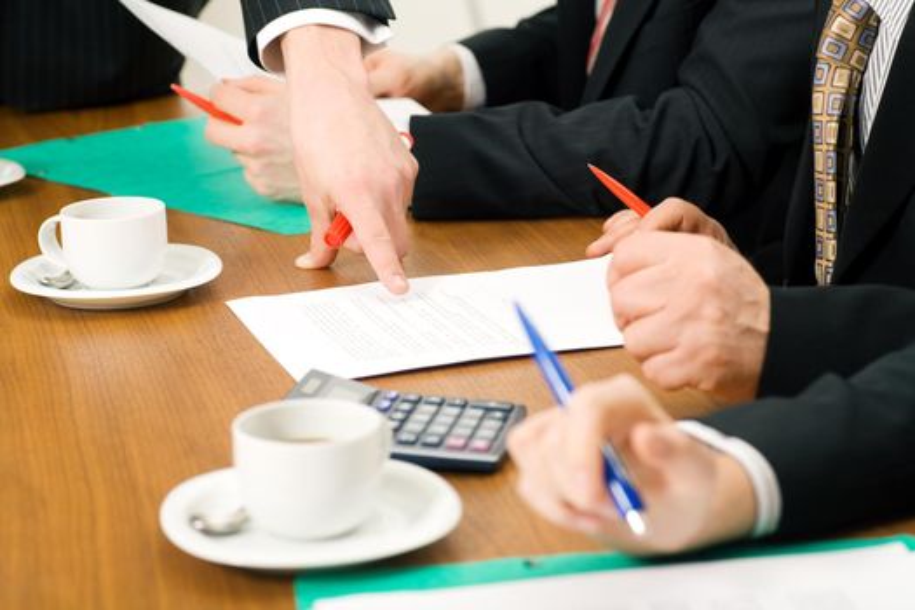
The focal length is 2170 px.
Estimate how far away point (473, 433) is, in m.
1.223
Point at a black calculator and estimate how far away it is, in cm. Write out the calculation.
Position in the image: (429, 422)
Endpoints: (297, 384), (504, 445)
Size in the image = √((504 - 297)² + (445 - 384)²) = 216 px
Actual size ≈ 12.3 cm
Distance = focal length · actual size / size in the image = 2170 · 12.3 / 216 = 123.6 cm
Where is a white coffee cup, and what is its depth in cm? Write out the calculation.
Position in the image: (309, 466)
Endpoints: (237, 474), (389, 452)
Size in the image = √((389 - 237)² + (474 - 452)²) = 154 px
Actual size ≈ 7.6 cm
Distance = focal length · actual size / size in the image = 2170 · 7.6 / 154 = 107.1 cm
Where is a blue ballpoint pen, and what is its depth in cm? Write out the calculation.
Position in the image: (610, 455)
Endpoints: (515, 304), (643, 532)
Size in the image = √((643 - 515)² + (532 - 304)²) = 261 px
Actual size ≈ 12.6 cm
Distance = focal length · actual size / size in the image = 2170 · 12.6 / 261 = 104.8 cm
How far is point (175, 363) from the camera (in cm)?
141.0
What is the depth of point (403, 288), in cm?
153.7
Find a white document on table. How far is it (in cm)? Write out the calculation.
Position in the image: (434, 319)
Endpoints: (253, 333), (609, 302)
Size in the image = √((609 - 253)² + (333 - 302)²) = 357 px
Actual size ≈ 24.4 cm
Distance = focal length · actual size / size in the image = 2170 · 24.4 / 357 = 148.3 cm
